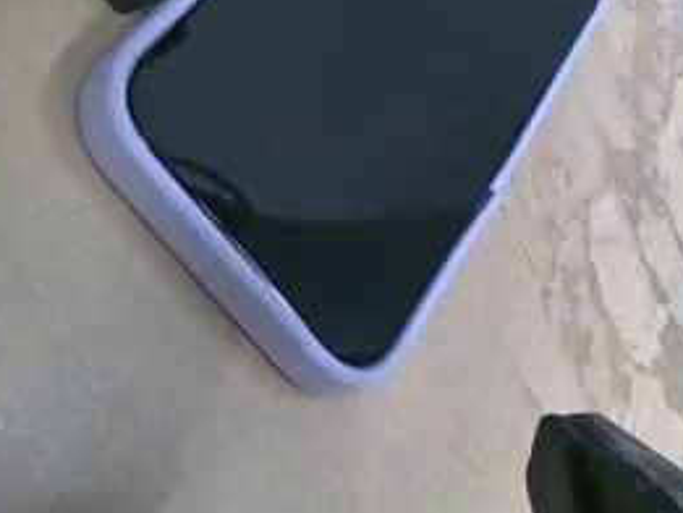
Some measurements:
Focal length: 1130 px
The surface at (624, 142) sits 30 centimeters from the camera.
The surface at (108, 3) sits 19 centimeters from the camera.
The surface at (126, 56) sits 19 centimeters from the camera.
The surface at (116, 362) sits 18 centimeters from the camera.
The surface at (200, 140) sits 19 centimeters from the camera.
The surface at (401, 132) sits 23 centimeters from the camera.
